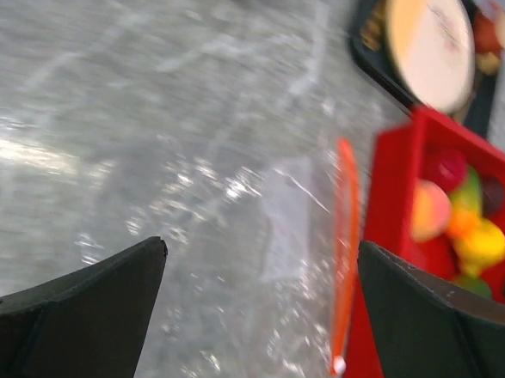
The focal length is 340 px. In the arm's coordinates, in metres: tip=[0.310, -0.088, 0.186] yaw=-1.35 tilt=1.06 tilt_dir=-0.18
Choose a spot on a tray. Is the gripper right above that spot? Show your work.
Tray: at (373, 62)
Going straight down, the gripper lands at: (155, 233)
Offset right in the picture ≈ 0.266 m
Offset up in the picture ≈ 0.223 m
Picture right, in the arm's axes = (cos(yaw), sin(yaw)) = (cos(-1.35), sin(-1.35)) = (0.219, -0.976)
Picture up, in the arm's axes = (-sin(yaw), cos(yaw)) = (0.976, 0.219)
Move = offset right · picture right + offset up · picture up = 0.266 · (0.219, -0.976) + 0.223 · (0.976, 0.219) = (0.276, -0.211) m
Goal = tip + move = (0.310, -0.088) + (0.276, -0.211) = (0.586, -0.299) m
Length of the move = √(0.276² + (-0.211)²) = 0.347 m
Lined up (within 0.02 m)? 0.347 ≥ 0.02, so no
